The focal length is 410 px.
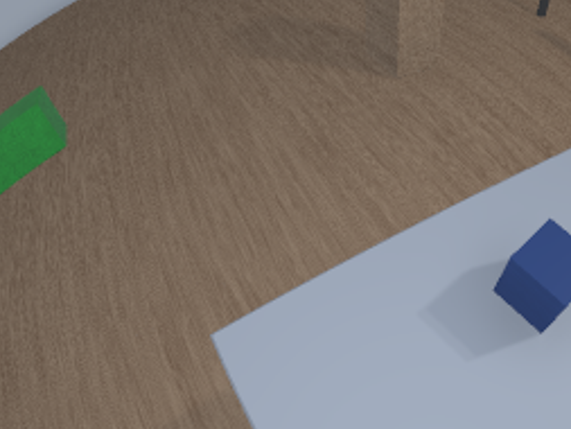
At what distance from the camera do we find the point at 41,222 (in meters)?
1.43

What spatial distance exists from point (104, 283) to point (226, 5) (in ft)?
5.70

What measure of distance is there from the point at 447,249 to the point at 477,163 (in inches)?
41.09

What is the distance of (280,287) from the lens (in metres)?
1.03

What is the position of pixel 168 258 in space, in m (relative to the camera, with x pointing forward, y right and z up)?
(1.168, -0.346, -0.116)

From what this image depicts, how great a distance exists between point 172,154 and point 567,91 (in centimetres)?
151.3

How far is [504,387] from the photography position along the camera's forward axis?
0.18 meters

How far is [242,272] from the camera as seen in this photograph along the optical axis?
1082 mm

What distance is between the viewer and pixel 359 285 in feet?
0.76

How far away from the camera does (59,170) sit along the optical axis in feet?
5.22

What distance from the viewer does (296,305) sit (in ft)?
0.76

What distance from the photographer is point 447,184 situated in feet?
3.66

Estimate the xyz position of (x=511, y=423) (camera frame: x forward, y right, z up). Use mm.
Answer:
(164, 111, -105)
